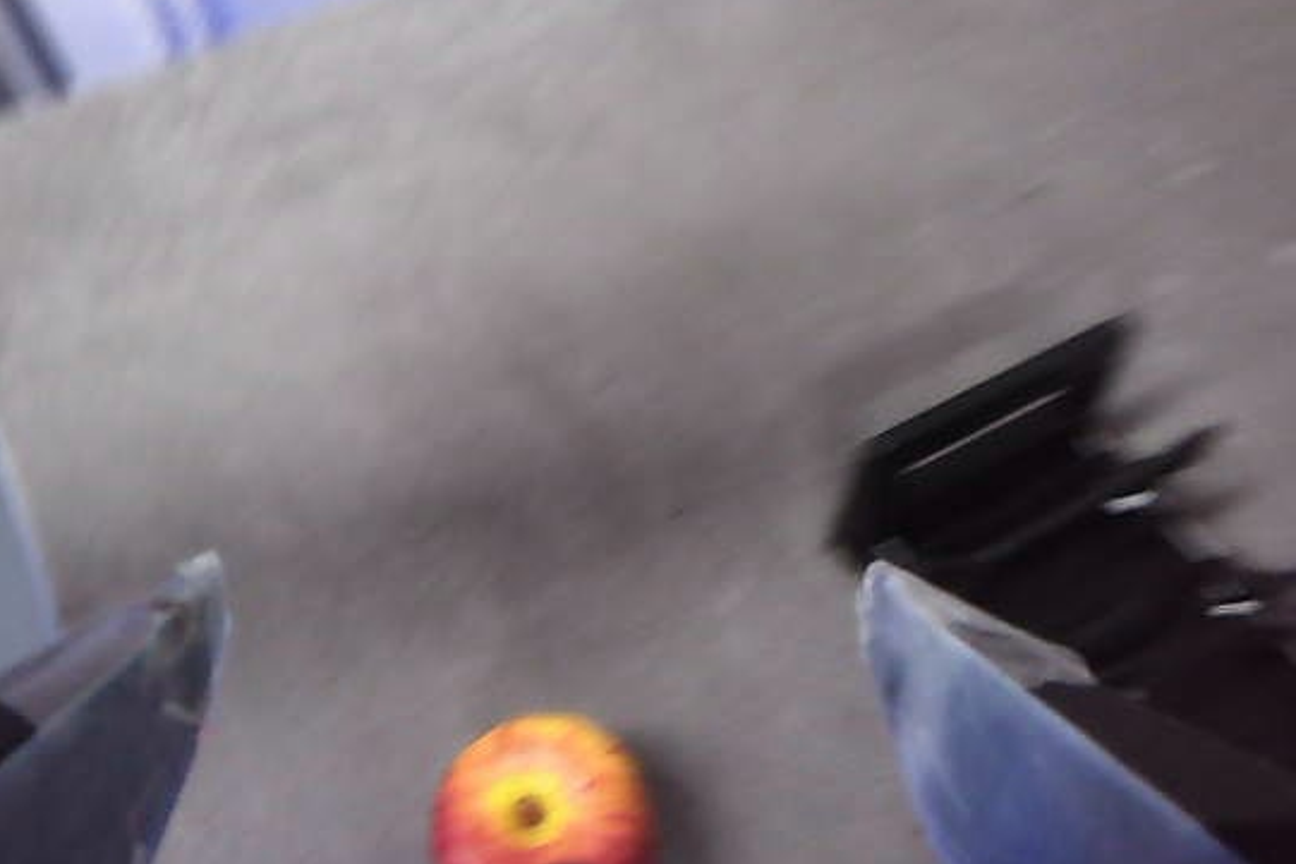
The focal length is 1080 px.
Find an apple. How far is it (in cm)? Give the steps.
Pixel: (542, 795)
Edges: (434, 832), (646, 793)
Span in pixels = √((646 - 434)² + (832 - 793)²) = 216 px
Physical span ≈ 6.5 cm
Distance = focal length × physical span / span in pixels = 1080 × 6.5 / 216 = 32.5 cm
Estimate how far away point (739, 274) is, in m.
0.52
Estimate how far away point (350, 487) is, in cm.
46.4
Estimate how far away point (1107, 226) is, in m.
0.52
